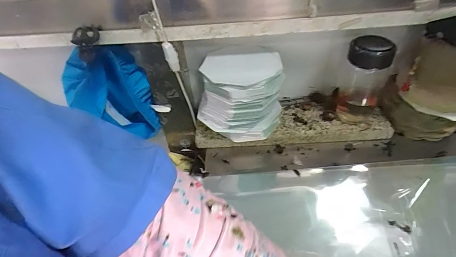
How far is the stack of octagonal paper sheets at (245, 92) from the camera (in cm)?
61.6
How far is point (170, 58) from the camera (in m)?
0.572
